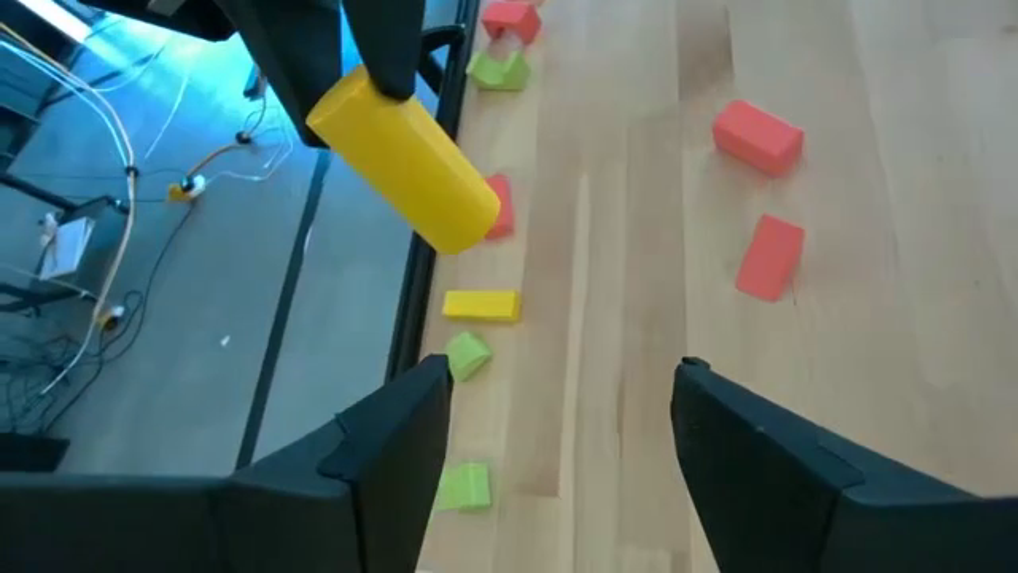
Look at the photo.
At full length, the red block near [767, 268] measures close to 5.8 cm.
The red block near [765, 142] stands 2.8 cm high.
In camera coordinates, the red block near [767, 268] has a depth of 36.4 cm.
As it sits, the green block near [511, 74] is 2.6 cm tall.
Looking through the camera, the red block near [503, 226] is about 49.3 cm away.
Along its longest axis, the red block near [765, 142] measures 6.8 cm.
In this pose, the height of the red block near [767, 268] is 3.8 cm.
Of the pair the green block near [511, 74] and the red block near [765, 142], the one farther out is the green block.
